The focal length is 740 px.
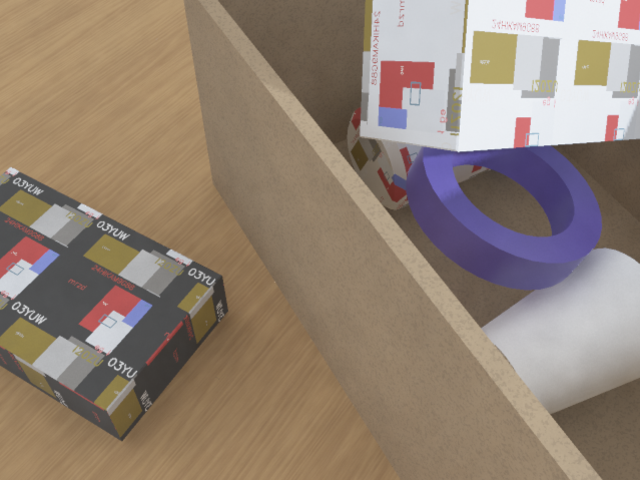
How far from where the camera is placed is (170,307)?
0.436 metres

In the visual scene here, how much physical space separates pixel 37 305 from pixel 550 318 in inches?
11.40

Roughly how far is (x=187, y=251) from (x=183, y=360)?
8.9 centimetres

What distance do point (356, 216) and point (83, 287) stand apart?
0.203 meters

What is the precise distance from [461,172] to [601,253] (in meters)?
0.119

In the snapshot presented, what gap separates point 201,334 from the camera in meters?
0.461

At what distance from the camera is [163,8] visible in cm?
69.0

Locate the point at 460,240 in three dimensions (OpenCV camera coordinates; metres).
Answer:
(0.073, 0.000, 0.384)

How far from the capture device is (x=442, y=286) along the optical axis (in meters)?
0.288

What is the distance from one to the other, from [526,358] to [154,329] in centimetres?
20.6

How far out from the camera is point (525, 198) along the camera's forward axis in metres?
0.540

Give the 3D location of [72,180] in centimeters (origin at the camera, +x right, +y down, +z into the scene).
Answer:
(-18.2, -4.3, 55.4)

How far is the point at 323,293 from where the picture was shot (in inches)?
16.08

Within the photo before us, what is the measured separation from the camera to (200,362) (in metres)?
0.459

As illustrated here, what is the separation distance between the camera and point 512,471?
0.277 metres

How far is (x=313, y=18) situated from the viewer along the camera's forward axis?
1.566 feet

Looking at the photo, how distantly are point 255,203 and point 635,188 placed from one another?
268 mm

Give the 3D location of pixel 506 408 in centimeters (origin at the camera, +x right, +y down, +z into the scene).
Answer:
(6.6, 6.0, 26.1)
